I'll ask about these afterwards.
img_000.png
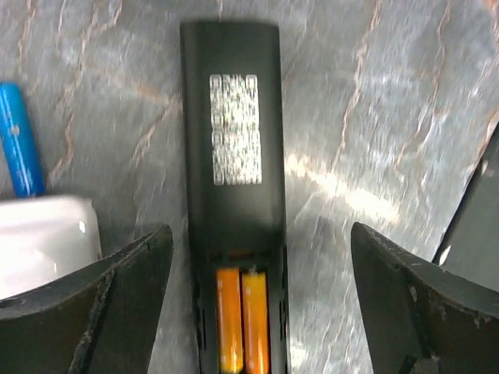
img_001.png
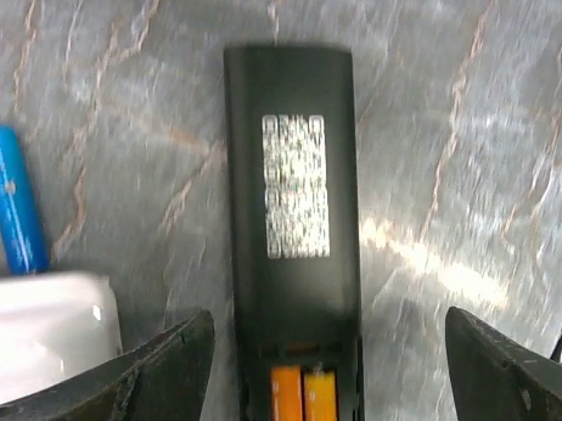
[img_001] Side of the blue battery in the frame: left.
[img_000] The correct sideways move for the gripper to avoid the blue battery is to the right.
